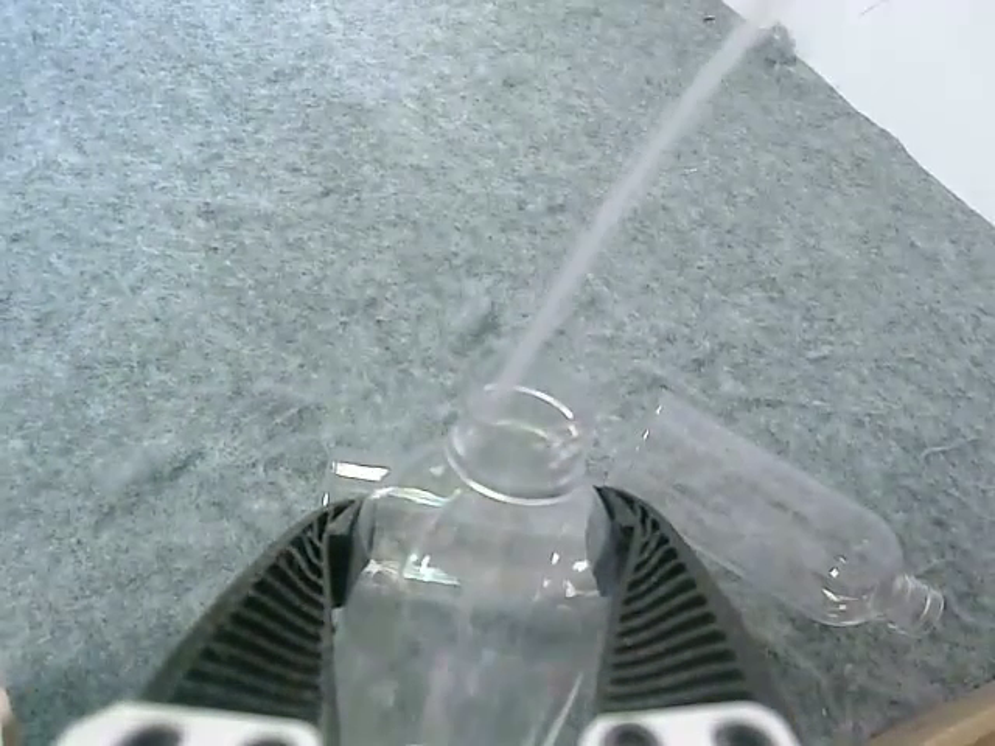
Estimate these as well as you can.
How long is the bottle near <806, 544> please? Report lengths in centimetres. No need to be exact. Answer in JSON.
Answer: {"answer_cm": 11}
